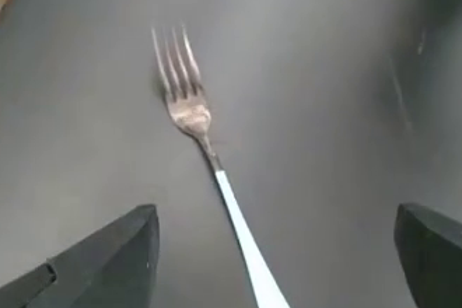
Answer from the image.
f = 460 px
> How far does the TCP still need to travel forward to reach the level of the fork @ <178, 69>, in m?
Around 0.162 meters forward.
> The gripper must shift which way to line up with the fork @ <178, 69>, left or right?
For the fork @ <178, 69>, it's left.
